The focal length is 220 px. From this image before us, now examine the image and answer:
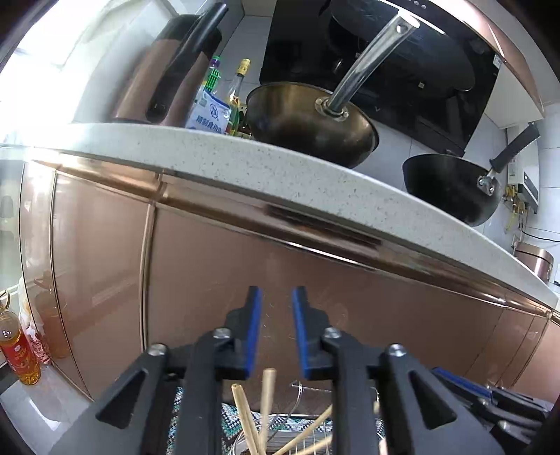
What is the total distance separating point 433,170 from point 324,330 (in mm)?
505

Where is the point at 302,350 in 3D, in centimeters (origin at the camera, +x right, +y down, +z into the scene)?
(1.0, 4.4, 7.3)

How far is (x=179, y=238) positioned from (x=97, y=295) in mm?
192

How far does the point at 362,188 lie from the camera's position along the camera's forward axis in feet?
0.596

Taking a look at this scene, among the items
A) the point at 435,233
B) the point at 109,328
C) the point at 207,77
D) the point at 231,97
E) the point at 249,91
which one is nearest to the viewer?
the point at 435,233

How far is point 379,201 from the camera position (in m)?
0.182

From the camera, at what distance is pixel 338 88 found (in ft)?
0.892

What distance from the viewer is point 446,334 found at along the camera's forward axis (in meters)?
0.210

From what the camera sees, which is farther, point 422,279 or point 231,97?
point 231,97

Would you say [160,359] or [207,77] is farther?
[207,77]

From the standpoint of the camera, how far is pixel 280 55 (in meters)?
0.569

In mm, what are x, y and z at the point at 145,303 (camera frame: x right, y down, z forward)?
(-166, 85, 224)

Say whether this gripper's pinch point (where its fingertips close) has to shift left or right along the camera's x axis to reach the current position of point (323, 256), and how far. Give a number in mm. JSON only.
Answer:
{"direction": "right", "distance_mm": 44}

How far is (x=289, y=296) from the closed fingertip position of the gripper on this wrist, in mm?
84

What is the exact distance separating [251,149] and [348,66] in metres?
0.688

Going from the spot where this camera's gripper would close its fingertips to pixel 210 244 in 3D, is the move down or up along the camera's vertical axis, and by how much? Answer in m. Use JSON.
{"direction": "up", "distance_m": 0.026}

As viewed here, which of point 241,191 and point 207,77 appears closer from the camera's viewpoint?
point 241,191

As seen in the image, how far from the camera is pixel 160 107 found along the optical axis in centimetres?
24.2

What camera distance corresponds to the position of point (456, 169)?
339mm

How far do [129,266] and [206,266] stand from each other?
111 mm

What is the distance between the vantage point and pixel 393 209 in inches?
7.19

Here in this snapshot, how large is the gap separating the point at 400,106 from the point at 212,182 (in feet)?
2.629

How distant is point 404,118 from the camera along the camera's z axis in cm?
63.8

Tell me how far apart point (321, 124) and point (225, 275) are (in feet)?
1.033

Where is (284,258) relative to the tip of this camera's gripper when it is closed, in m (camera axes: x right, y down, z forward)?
(0.007, -0.013, 0.072)

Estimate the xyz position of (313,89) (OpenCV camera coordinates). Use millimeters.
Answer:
(63, -254, 307)

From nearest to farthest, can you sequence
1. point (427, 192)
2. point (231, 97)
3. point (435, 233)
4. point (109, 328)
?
point (435, 233), point (109, 328), point (427, 192), point (231, 97)
